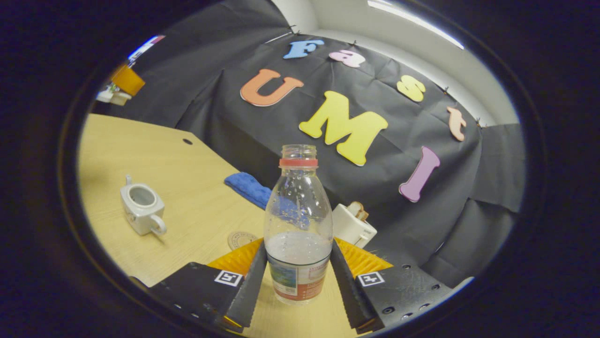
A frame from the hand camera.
camera to the surface at (219, 227) distance pls
Give it in centimeters. 26.7 cm
Work out how far the surface at (323, 69) is from the camera's viewpoint. Give it in centimeters. 70.0 cm
Judging by depth only, is the surface at (378, 189) nearer to the viewer than the surface at (179, 182)? no
